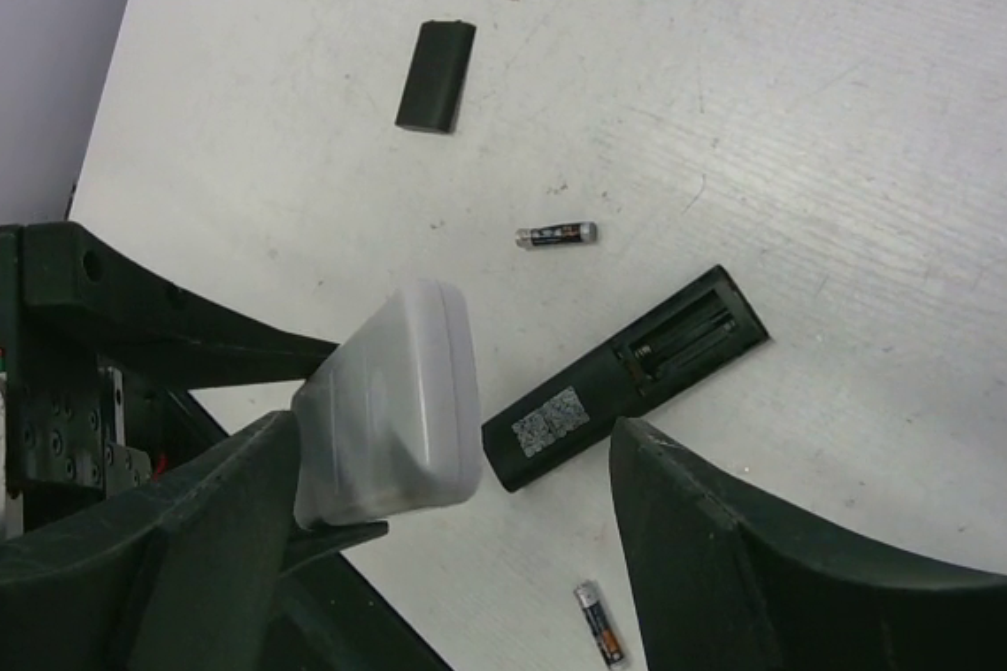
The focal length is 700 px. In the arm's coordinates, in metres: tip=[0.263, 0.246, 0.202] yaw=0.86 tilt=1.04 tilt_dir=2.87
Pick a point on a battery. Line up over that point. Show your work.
Battery: pixel (604, 636)
Going straight down, the gripper lands at: (466, 428)
Offset right in the picture ≈ -0.052 m (measured parallel to the ground, though from here the point appears right of the landing spot)
Offset up in the picture ≈ -0.117 m
Picture right, in the arm's axes = (cos(yaw), sin(yaw)) = (cos(0.86), sin(0.86)) = (0.652, 0.758)
Picture up, in the arm's axes = (-sin(yaw), cos(yaw)) = (-0.758, 0.652)
Move = offset right × picture right + offset up × picture up = -0.052 × (0.652, 0.758) + (-0.117) × (-0.758, 0.652) = (0.055, -0.116) m
New position = tip + move = (0.263, 0.246) + (0.055, -0.116) = (0.318, 0.130) m
Distance to move = √(0.055² + (-0.116)²) = 0.128 m
Already lined up (within 0.02 m)? 0.128 ≥ 0.02, so no
